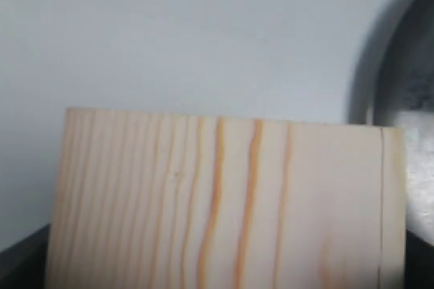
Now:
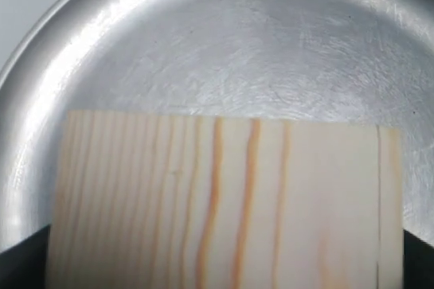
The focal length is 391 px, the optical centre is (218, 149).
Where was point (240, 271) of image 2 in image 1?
moved
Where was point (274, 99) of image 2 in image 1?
out of view
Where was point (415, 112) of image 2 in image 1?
out of view
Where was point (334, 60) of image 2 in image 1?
out of view
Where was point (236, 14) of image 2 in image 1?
out of view
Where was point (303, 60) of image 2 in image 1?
out of view
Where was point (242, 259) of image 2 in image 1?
moved
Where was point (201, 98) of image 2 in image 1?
out of view
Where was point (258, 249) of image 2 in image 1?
moved
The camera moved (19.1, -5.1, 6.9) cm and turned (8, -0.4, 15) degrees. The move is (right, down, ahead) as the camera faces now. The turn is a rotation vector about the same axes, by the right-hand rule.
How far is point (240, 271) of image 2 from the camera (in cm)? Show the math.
Match in image 1: it moved, so can't triangulate
Depth by eye ≈ 8.2 cm
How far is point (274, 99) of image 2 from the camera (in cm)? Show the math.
Match in image 1: out of view, so can't triangulate
Depth by eye ≈ 18.5 cm
